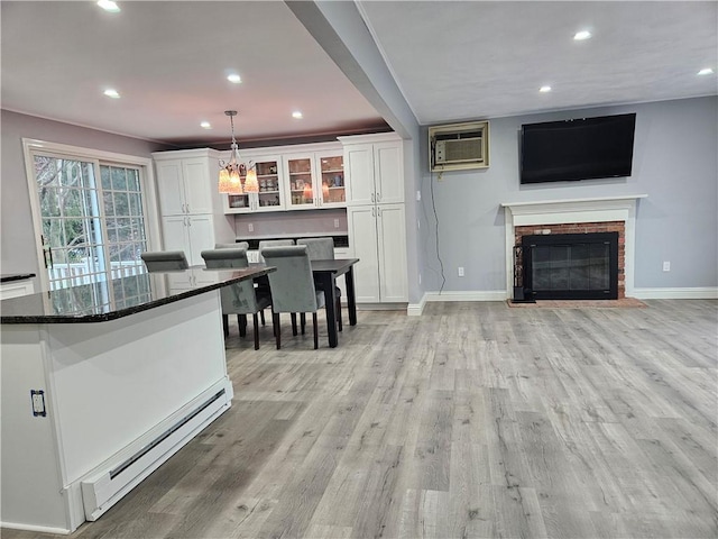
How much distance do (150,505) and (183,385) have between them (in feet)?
2.22

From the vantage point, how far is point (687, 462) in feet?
6.52

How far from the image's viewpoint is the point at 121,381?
1.99 metres

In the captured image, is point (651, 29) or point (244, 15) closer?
point (244, 15)

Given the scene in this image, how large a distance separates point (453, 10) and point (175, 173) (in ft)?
15.2

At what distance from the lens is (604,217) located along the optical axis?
5.36 meters

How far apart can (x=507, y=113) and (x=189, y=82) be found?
3717 millimetres

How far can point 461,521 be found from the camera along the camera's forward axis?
1678 millimetres

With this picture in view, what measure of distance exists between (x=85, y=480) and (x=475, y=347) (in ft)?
9.76

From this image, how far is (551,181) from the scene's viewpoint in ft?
18.1

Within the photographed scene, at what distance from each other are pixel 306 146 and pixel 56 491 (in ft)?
16.2

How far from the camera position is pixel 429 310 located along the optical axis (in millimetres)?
5523

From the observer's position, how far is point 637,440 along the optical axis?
219 centimetres

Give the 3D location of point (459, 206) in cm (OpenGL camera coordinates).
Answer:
(133, 84, -583)

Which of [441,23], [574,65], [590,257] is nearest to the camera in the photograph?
[441,23]

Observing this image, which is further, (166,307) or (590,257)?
(590,257)

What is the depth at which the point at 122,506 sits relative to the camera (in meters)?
1.86

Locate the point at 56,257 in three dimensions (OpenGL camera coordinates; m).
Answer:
(-3.21, 0.12, -4.68)

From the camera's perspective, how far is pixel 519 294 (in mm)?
5574

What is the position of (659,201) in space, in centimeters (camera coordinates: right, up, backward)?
(360, 81, -529)

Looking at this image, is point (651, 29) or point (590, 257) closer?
point (651, 29)

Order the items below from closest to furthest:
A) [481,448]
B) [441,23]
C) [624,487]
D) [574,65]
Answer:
[624,487] → [481,448] → [441,23] → [574,65]

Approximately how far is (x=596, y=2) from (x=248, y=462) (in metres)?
3.20
